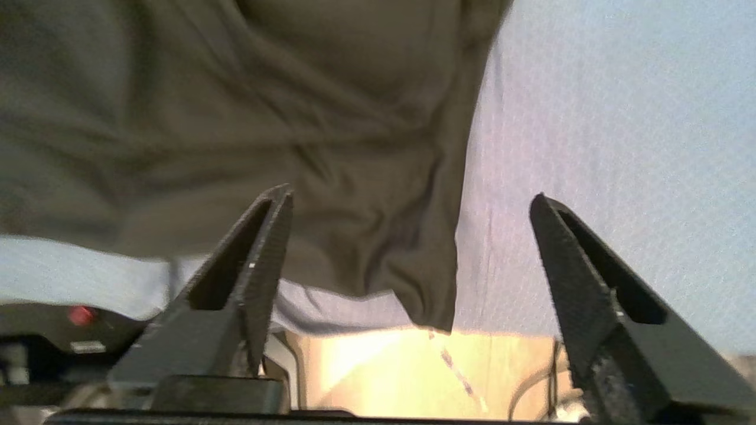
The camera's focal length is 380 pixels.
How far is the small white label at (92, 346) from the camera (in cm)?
54.1
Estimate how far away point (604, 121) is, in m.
0.23
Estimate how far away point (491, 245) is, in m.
0.25
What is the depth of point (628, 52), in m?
0.23
